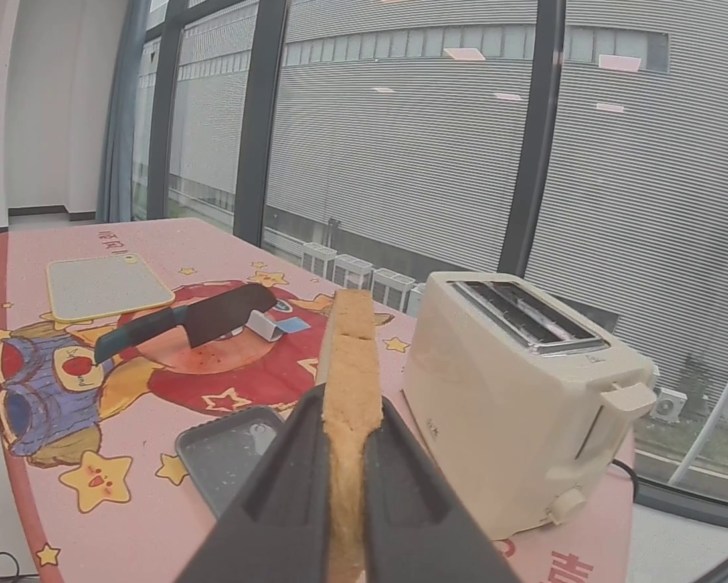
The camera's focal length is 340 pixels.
At what distance from the camera does pixel x=372, y=439 appear? 78 mm
At what distance from the camera does pixel x=230, y=433 appear? 325 mm
Is pixel x=309, y=304 or is pixel x=275, y=453 the farther one from the camera? pixel x=309, y=304
